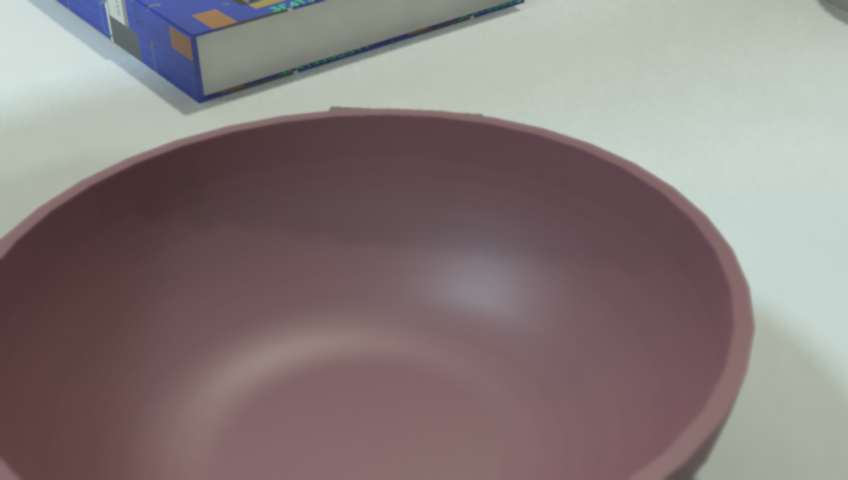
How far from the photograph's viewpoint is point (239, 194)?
245 mm

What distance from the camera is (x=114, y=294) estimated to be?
0.745ft

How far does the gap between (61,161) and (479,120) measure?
0.134 m

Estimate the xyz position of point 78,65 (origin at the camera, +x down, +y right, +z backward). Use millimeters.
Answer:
(-55, -110, -377)

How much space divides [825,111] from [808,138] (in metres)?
0.018

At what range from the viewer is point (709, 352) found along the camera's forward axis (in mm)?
193

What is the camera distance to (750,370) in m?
0.237

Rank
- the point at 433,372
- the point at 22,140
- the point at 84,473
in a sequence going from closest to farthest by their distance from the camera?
the point at 84,473 < the point at 433,372 < the point at 22,140

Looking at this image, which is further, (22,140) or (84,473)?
(22,140)

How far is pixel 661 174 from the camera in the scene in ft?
1.002

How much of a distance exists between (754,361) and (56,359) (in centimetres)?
13.5

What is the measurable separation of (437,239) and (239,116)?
0.113 meters

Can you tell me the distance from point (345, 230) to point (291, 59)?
128 mm

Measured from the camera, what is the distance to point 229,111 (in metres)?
0.344

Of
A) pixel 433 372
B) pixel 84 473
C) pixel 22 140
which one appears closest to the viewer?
pixel 84 473

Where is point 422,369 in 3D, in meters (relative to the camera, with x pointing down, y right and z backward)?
(0.025, 0.000, -0.234)

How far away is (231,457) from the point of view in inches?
8.42

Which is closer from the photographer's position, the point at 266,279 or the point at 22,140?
the point at 266,279

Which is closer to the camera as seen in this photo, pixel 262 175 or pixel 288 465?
pixel 288 465

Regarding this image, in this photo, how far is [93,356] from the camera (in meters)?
0.219

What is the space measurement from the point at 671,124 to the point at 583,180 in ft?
0.346

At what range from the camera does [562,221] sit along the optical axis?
237mm

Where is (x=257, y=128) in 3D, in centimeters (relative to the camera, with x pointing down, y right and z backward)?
(-2.3, -3.4, -24.3)
